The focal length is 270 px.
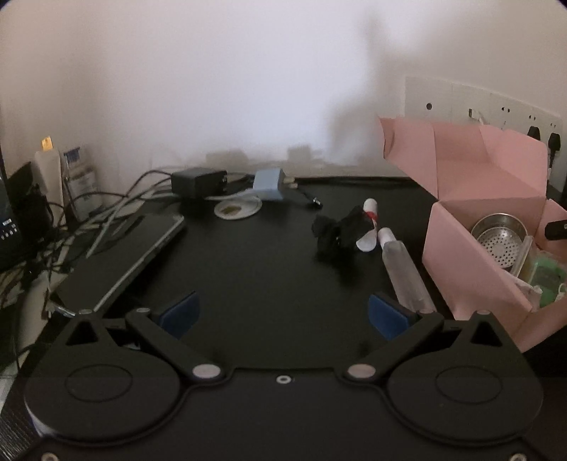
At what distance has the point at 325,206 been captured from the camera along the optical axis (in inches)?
11.98

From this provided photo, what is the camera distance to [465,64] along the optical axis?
0.28 m

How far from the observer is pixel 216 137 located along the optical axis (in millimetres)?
380

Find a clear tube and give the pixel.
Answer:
(404, 271)

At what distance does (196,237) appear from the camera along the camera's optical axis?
10.43 inches

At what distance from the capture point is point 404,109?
0.34 meters

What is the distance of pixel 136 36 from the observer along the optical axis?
0.29 m

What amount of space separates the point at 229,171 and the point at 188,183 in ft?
0.34

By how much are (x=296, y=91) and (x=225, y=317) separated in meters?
0.31

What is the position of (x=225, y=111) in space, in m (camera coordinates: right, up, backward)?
(-0.088, 0.178, -0.360)

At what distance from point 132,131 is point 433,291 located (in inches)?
18.62

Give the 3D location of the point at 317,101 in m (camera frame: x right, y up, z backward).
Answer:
(0.047, 0.186, -0.347)

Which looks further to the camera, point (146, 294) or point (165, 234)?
point (165, 234)

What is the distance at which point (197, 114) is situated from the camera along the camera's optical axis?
14.26 inches

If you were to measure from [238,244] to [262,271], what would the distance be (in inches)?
1.87

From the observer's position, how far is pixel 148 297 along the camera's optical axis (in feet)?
0.63

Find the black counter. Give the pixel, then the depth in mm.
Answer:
[248, 269], 217 mm

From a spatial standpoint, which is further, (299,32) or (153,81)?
(153,81)

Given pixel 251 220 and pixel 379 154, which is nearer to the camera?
pixel 251 220
